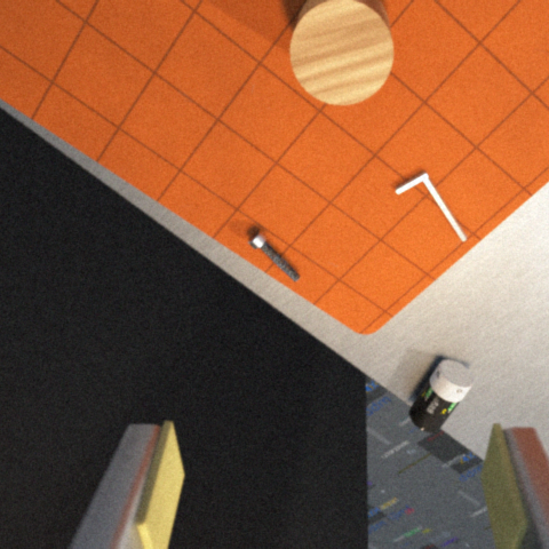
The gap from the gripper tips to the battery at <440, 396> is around thirty-two centimetres.
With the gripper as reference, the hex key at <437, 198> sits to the right.
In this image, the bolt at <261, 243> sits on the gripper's left.
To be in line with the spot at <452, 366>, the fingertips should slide eight centimetres to the right.
